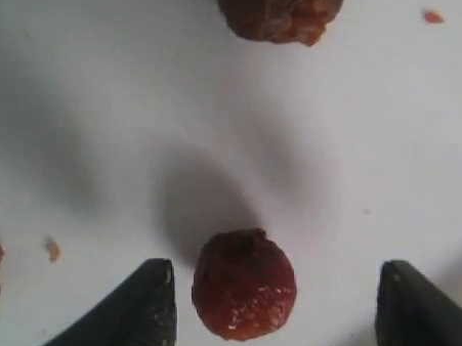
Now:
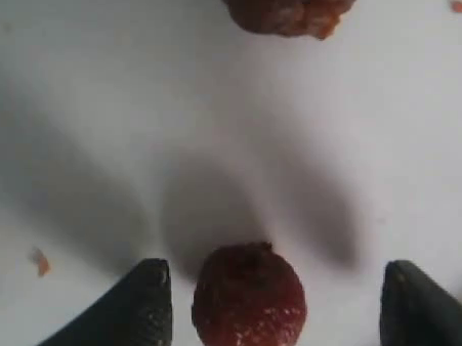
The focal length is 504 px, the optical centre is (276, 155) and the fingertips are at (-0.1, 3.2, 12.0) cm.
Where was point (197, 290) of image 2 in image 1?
[196, 272]
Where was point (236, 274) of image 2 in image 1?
[232, 258]
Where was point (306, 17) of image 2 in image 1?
[295, 27]
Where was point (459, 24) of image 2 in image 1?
[433, 33]
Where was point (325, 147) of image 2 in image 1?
[312, 144]
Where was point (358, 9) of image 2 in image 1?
[341, 19]
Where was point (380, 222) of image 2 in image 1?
[364, 213]
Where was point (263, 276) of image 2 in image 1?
[257, 260]
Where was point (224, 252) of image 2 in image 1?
[221, 238]
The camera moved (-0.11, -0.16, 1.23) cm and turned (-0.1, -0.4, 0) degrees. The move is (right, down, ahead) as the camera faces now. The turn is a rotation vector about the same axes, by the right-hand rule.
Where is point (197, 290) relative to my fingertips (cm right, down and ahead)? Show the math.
In image 1: (196, 272)
Lens distortion: small
Without the rotation = (196, 272) rotated by (0.1, 0.4, 0) degrees = (200, 271)
Disparity in y = 271 - 290 = -19 px
Pixels from centre = 271 - 155 = 116 px
Depth = (focal length × move down - pixels from centre × move ahead) / disparity = (504 × (-0.16) - 116 × 1.23) / (-19) = (-80.64 - 142.68) / (-19) = -223.32 / (-19) = 11.8 cm
Right of the camera = (x - centre x) × depth / focal length = (197 - 276) × 11.8 / 504 = -1.8 cm
Down from the camera = (y - centre y) × depth / focal length = (290 - 155) × 11.8 / 504 = 3.2 cm
Offset = (right, down, depth) - fingertips = (-1.8, 3.2, 11.8) - (-0.1, 3.2, 12.0) = (-1.7, 0.0, -0.2) cm
Is that point where the fingertips would close? yes
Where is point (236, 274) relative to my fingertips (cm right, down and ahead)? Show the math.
In image 1: (232, 258)
Lens distortion: small
Without the rotation = (232, 258) rotated by (0.1, 0.4, 0) degrees = (236, 257)
Disparity in y = 257 - 274 = -17 px
Pixels from centre = 257 - 155 = 102 px
Depth = (focal length × move down - pixels from centre × move ahead) / disparity = (504 × (-0.16) - 102 × 1.23) / (-17) = (-80.64 - 125.46) / (-17) = -206.1 / (-17) = 12.1 cm
Right of the camera = (x - centre x) × depth / focal length = (236 - 276) × 12.1 / 504 = -1.0 cm
Down from the camera = (y - centre y) × depth / focal length = (274 - 155) × 12.1 / 504 = 2.9 cm
Offset = (right, down, depth) - fingertips = (-1.0, 2.9, 12.1) - (-0.1, 3.2, 12.0) = (-0.9, -0.3, 0.1) cm
Is that point where the fingertips would close? yes
